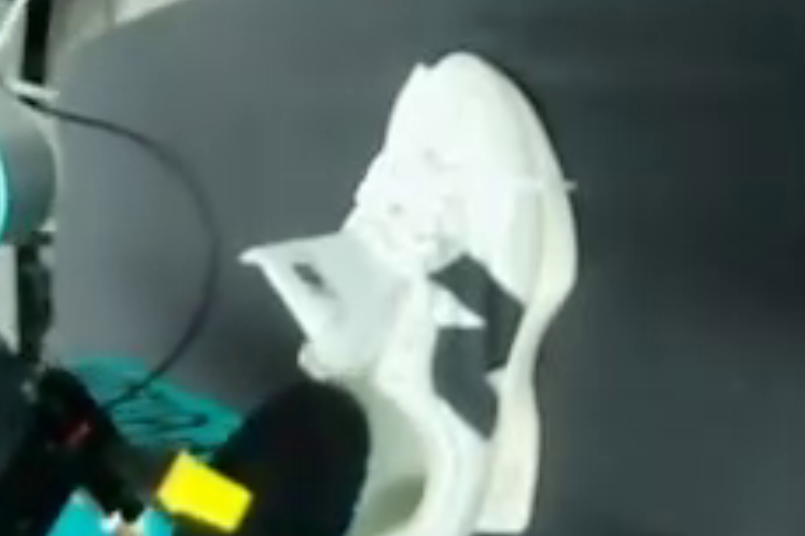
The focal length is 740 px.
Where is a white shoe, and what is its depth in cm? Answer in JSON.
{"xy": [435, 289], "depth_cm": 37.5}
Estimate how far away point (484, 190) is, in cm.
38.0
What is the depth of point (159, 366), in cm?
77.0
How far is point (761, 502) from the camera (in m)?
0.321
